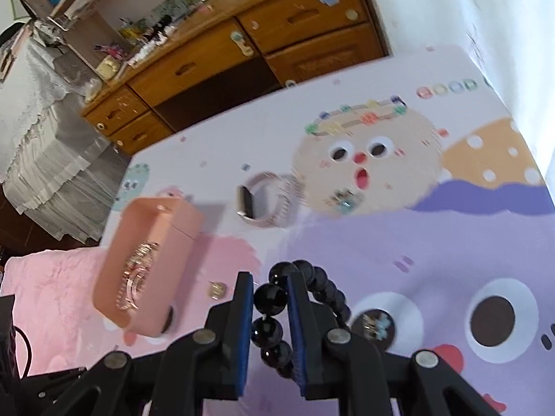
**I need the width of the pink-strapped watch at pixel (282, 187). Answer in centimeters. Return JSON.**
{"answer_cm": 6.5}

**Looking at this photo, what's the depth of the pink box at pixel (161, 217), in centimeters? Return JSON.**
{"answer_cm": 42.1}

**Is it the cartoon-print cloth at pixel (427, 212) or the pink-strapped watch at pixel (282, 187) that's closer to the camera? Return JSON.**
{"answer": "cartoon-print cloth"}

